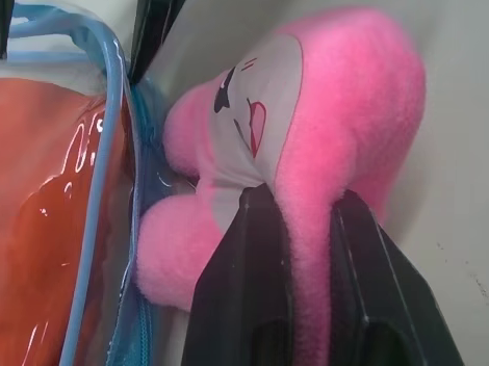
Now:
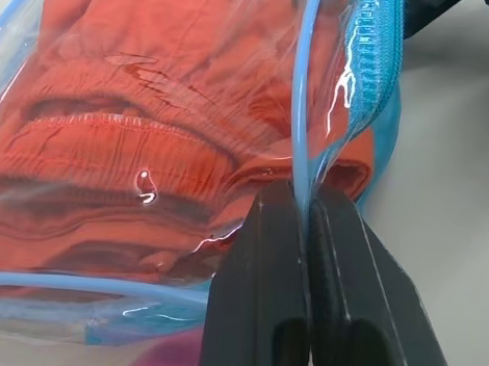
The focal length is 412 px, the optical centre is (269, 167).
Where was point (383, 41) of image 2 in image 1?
moved
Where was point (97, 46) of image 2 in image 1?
out of view
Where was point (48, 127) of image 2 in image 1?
out of view
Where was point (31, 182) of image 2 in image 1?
out of view
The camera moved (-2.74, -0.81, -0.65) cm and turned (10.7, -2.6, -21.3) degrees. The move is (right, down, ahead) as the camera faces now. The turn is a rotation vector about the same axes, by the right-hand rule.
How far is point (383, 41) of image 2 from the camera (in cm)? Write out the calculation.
In image 1: it moved, so can't triangulate
Estimated depth ≈ 9.8 cm
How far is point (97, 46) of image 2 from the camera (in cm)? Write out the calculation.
In image 1: out of view, so can't triangulate
Estimated depth ≈ 18.2 cm
